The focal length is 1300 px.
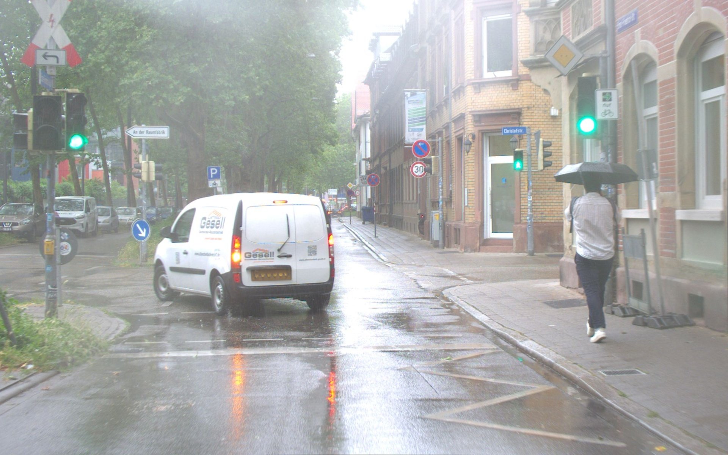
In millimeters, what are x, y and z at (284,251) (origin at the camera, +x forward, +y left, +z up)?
(18865, 1118, -419)

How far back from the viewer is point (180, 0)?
4077cm

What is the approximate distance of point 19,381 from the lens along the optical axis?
1162cm

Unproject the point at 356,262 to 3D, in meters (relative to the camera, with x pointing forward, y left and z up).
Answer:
(18.84, 0.07, -0.57)

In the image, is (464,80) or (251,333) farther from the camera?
(464,80)

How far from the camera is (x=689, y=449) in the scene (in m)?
8.13

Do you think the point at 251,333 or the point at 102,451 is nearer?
the point at 102,451

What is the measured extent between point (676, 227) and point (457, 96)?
2682cm

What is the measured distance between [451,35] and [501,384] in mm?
35051

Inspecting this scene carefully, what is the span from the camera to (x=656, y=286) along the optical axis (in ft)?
48.7

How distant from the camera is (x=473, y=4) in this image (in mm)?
38366

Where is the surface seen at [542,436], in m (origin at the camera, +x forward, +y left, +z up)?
(8.80, -1.23, -1.43)

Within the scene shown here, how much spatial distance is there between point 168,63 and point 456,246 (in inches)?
429

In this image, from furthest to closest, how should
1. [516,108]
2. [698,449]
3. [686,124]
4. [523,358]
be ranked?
[516,108]
[686,124]
[523,358]
[698,449]

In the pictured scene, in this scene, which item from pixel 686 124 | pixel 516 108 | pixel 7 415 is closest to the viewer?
pixel 7 415

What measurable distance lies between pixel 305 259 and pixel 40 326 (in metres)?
6.00

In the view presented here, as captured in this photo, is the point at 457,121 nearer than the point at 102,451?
No

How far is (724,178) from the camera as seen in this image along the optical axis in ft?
49.6

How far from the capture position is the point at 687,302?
15228 millimetres

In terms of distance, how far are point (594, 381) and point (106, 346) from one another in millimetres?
6165

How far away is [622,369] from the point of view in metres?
11.5

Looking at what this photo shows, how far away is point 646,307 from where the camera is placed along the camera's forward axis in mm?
15660

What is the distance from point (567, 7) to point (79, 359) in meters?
12.0
